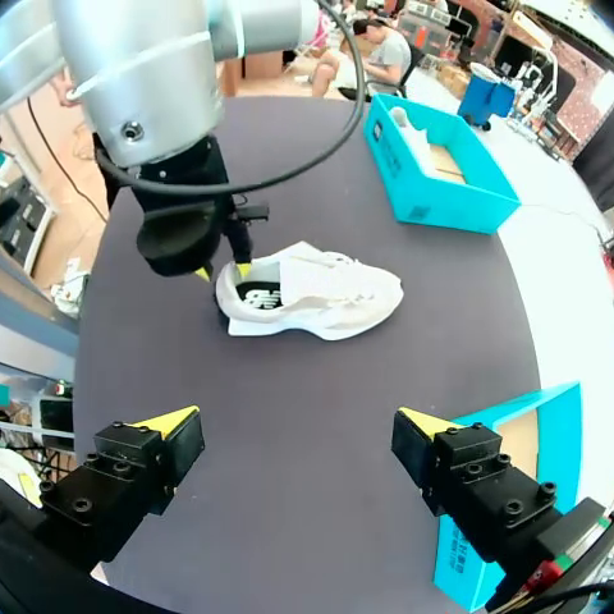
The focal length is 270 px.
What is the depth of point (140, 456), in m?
0.061
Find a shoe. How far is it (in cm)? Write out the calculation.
Location: (334, 291)
Opposite edges: (307, 331), (311, 246)
Size in pixels = sqrt((311 - 307)^2 + (331 - 246)^2) = 85 px
Real size: about 12.1 cm
Depth = focal length * real size / size in pixels = 270 * 12.1 / 85 = 38.4 cm
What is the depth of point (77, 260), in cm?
119.3
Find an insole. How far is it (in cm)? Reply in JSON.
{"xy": [262, 294], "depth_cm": 39.7}
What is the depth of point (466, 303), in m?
0.475
